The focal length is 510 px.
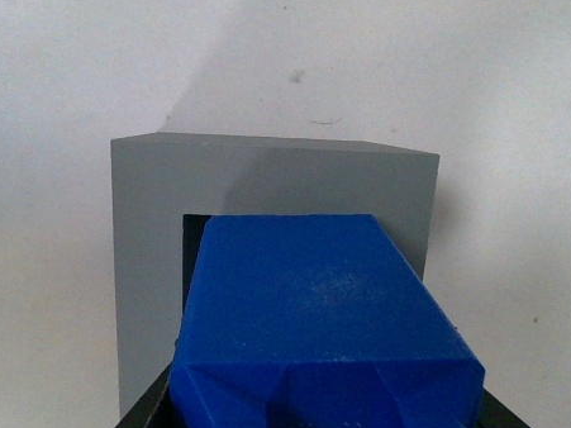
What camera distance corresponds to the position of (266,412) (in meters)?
0.067

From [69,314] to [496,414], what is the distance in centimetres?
19.1

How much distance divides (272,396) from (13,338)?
0.194 meters

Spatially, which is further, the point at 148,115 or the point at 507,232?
the point at 507,232

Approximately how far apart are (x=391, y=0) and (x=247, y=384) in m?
0.186

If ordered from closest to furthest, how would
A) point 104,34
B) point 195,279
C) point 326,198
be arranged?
1. point 195,279
2. point 326,198
3. point 104,34

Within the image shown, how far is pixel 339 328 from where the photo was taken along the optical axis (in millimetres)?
78

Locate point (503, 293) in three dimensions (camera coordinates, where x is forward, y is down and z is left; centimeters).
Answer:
(23.8, 3.7, -10.1)

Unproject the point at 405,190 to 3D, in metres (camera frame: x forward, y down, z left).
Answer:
(0.131, -0.006, -0.030)

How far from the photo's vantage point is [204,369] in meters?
0.068

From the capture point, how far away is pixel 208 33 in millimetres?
206

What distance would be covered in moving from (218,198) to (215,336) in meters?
0.060

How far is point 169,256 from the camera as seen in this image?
0.433 feet

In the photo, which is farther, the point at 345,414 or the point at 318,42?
the point at 318,42

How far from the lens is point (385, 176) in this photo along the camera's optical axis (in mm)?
131

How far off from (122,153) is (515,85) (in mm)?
172

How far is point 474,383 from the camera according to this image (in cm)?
7.0

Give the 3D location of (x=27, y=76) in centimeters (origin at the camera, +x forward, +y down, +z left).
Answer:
(20.1, -5.5, 10.4)

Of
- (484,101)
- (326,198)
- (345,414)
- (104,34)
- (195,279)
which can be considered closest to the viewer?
(345,414)

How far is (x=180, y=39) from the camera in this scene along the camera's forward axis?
0.205 m

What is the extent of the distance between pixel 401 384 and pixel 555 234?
0.198m

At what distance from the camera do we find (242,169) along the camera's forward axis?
0.424 feet
